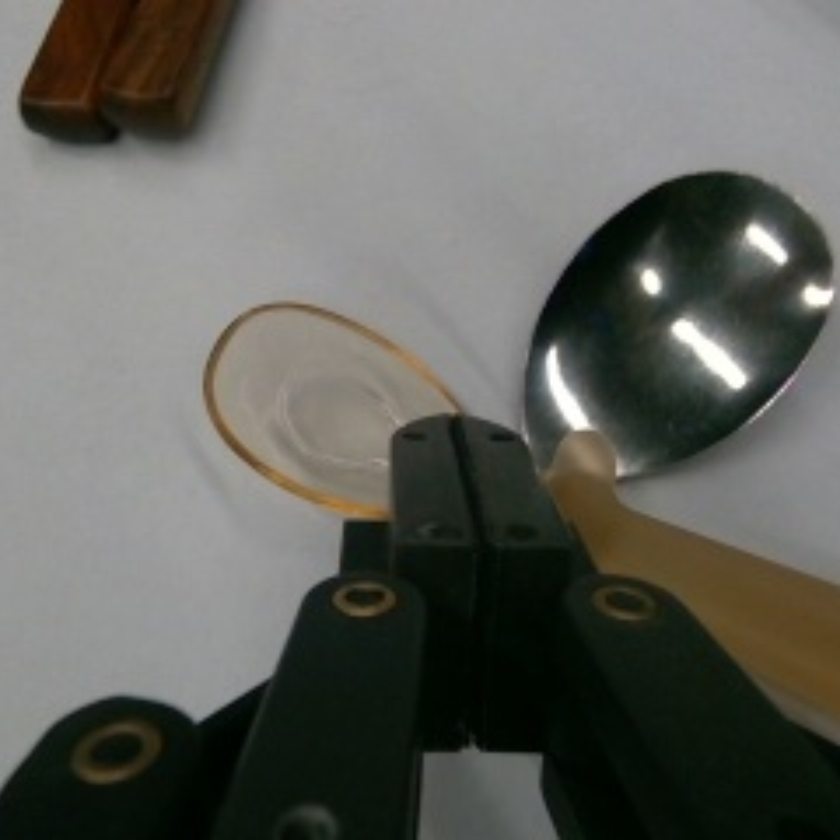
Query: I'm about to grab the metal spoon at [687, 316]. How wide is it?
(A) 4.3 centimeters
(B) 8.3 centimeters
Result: A
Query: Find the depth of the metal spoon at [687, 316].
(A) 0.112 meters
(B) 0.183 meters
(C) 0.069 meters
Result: A
